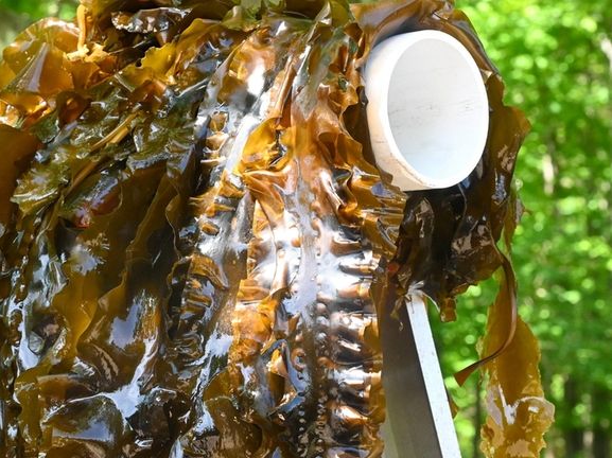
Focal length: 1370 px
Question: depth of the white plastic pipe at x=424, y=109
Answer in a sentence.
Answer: Looking through the camera, the white plastic pipe at x=424, y=109 is about 100 cm away.

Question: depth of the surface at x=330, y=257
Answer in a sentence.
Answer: Looking through the camera, the surface at x=330, y=257 is about 90 cm away.

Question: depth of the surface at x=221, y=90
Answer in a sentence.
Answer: Looking through the camera, the surface at x=221, y=90 is about 99 cm away.

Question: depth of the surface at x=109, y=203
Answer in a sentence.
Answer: Looking through the camera, the surface at x=109, y=203 is about 102 cm away.

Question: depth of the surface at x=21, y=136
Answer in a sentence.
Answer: Looking through the camera, the surface at x=21, y=136 is about 110 cm away.

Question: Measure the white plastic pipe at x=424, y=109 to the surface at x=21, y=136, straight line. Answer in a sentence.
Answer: A straight line from the white plastic pipe at x=424, y=109 to the surface at x=21, y=136 would be 32 cm long.

